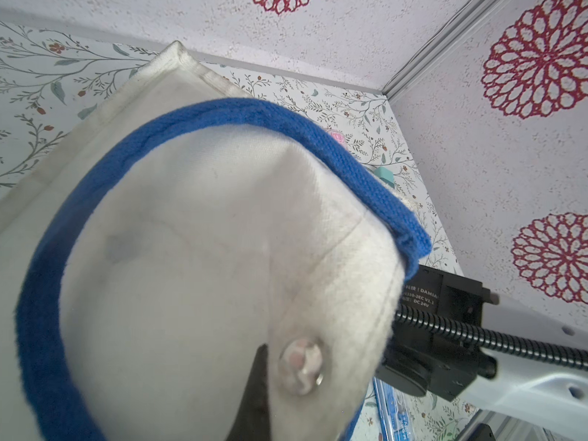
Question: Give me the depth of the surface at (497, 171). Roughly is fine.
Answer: 61 cm.

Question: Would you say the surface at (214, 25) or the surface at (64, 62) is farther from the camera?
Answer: The surface at (214, 25).

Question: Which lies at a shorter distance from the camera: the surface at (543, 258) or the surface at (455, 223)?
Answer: The surface at (543, 258).

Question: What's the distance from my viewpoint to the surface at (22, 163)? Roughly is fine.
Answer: 25 cm.

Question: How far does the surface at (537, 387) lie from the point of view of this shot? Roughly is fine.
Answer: 15 cm.

